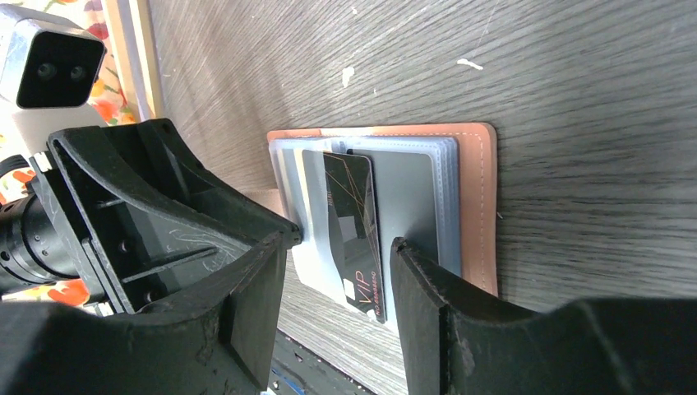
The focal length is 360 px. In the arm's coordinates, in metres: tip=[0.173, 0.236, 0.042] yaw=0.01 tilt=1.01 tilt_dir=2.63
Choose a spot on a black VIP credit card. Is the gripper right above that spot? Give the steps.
Black VIP credit card: pixel (354, 244)
Where the gripper would land: (372, 231)
Gap right in the image ≈ -0.013 m
Gap up in the image ≈ -0.014 m
Image right, in the arm's axes = (cos(yaw), sin(yaw)) = (cos(0.01), sin(0.01)) = (1.000, 0.010)
Image up, in the arm's axes = (-sin(yaw), cos(yaw)) = (-0.010, 1.000)
Move = gap right × image right + gap up × image up = -0.013 × (1.000, 0.010) + (-0.014) × (-0.010, 1.000) = (-0.013, -0.014) m
Goal = tip + move = (0.173, 0.236) + (-0.013, -0.014) = (0.160, 0.222) m
Length of the move = √((-0.013)² + (-0.014)²) = 0.019 m
Lined up (within 0.02 m)? 0.019 < 0.02, so yes
